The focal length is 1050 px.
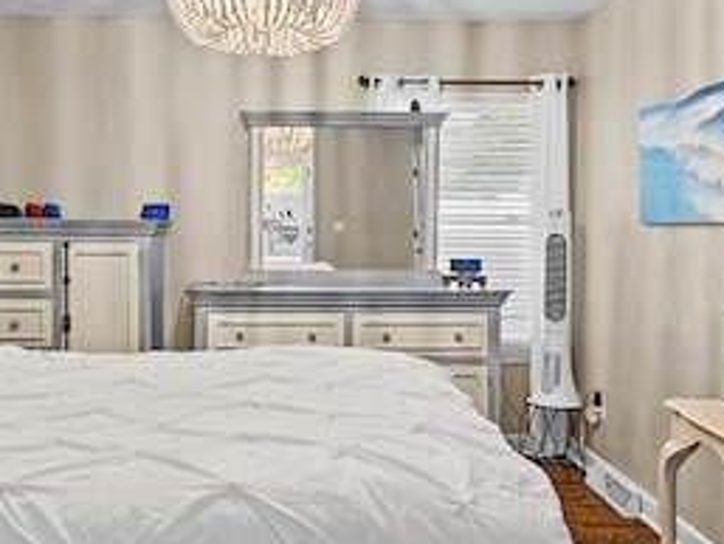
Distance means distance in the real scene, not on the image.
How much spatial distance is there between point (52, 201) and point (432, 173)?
1961mm

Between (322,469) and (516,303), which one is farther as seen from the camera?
(516,303)

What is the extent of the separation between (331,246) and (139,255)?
994 millimetres

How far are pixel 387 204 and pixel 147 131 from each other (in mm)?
1291

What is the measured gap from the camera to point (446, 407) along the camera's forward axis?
7.79ft

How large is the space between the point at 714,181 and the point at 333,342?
1.83 metres

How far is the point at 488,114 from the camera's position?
5.60m

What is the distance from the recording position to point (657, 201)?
439cm

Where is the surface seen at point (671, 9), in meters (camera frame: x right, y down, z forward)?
(1.24, -1.05, 4.35)

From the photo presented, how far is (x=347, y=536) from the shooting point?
1.49 metres

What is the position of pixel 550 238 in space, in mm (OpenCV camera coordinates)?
(970, -170, 5516)

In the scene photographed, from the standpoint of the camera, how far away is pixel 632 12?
189 inches

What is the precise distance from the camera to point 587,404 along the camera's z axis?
213 inches

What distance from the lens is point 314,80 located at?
5.42 meters

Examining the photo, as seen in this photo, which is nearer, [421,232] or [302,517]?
[302,517]

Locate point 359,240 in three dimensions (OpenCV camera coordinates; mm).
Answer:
(-21, -152, 5284)

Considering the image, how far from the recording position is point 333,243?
5275 millimetres

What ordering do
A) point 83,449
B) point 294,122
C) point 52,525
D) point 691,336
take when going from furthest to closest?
point 294,122
point 691,336
point 83,449
point 52,525

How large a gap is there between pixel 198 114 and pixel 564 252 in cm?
202

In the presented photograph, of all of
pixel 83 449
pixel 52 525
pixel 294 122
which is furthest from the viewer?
pixel 294 122

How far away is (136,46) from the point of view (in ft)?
17.6

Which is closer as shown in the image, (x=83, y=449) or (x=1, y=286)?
(x=83, y=449)

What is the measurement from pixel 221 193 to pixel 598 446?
229 cm
